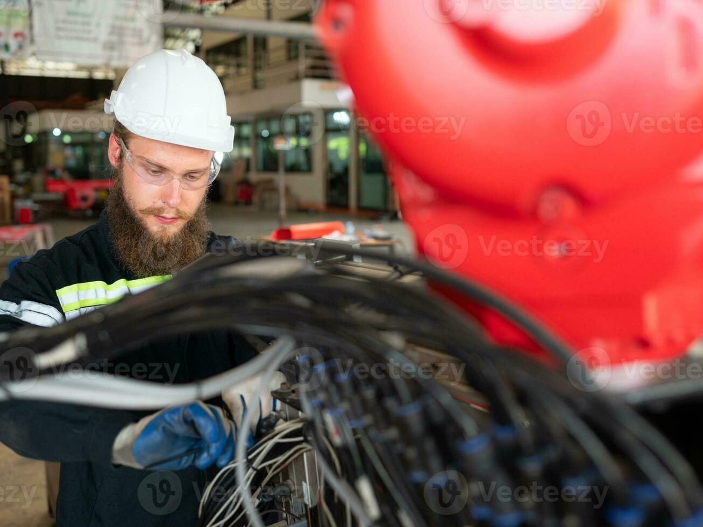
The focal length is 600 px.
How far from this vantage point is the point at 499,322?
23.2 inches

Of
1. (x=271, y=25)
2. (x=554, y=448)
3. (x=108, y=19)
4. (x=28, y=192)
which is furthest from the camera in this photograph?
(x=28, y=192)

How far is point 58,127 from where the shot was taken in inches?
499

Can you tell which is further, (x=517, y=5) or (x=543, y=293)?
(x=543, y=293)

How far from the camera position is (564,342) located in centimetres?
53

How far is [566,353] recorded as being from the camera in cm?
48

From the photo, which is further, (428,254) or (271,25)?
(271,25)

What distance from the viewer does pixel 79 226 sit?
11804mm

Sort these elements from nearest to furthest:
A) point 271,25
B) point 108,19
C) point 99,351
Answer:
point 99,351
point 271,25
point 108,19

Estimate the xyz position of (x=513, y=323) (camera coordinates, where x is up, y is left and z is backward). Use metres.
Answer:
(-0.05, -0.14, -0.51)

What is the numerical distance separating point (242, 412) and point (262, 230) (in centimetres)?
1001

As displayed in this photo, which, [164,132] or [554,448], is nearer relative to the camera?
[554,448]

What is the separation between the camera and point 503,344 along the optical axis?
1.92ft

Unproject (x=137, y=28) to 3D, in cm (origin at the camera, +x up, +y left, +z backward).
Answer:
(189, 171, -478)

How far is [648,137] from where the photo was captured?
1.68 feet

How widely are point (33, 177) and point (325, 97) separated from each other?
763 centimetres

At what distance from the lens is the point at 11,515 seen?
2744 mm

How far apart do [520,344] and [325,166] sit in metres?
14.0

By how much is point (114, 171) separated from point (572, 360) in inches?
58.2

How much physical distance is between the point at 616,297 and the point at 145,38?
5.03m

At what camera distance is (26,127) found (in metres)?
18.2

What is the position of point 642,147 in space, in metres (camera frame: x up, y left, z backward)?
(0.10, -0.25, -0.52)

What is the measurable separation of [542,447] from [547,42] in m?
0.32
